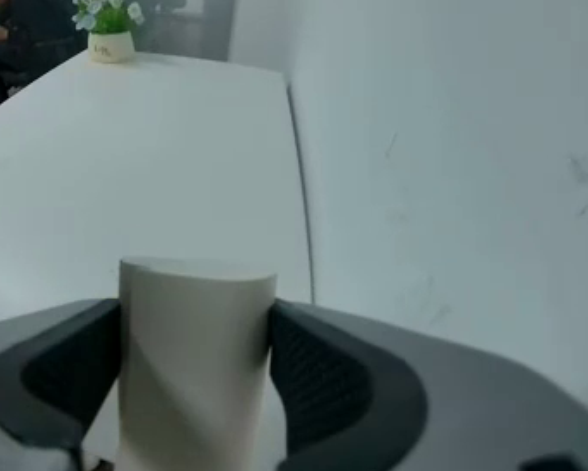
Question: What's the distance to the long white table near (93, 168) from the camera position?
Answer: Around 246 mm.

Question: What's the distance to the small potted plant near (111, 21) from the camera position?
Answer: Around 367 mm.

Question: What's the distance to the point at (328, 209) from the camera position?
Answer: Around 278 mm.

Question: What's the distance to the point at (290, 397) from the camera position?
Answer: Around 87 mm.

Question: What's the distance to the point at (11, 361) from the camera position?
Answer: Around 33 mm.

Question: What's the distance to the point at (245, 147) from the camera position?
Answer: Around 358 mm.

